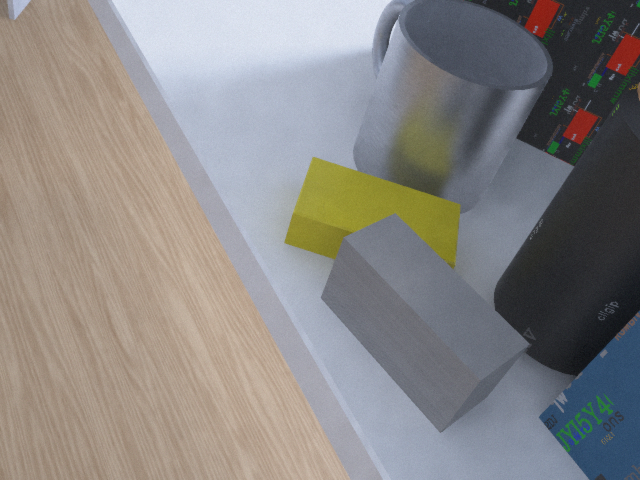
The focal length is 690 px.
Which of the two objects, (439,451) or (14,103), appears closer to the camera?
(439,451)

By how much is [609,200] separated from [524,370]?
9.8 cm

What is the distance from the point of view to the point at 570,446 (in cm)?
29.1

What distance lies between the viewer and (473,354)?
26.4cm

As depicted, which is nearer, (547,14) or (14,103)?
(547,14)

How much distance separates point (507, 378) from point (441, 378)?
0.184ft

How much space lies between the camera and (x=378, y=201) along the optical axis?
0.340 meters

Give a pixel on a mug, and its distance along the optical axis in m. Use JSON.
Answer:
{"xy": [443, 108], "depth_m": 0.329}

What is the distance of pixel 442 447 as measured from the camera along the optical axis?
0.282 metres

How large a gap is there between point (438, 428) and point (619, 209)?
0.373 ft

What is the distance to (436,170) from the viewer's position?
354mm

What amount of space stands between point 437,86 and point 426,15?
67 mm

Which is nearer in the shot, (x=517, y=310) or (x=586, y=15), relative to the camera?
(x=517, y=310)

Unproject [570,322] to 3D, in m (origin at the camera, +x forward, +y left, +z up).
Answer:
(0.295, -0.108, -0.035)

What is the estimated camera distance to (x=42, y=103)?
159.1 cm

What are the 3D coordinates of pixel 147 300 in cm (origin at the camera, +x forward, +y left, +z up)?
(129.2, 32.5, -11.4)

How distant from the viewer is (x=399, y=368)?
292 mm

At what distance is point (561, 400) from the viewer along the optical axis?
0.289 metres
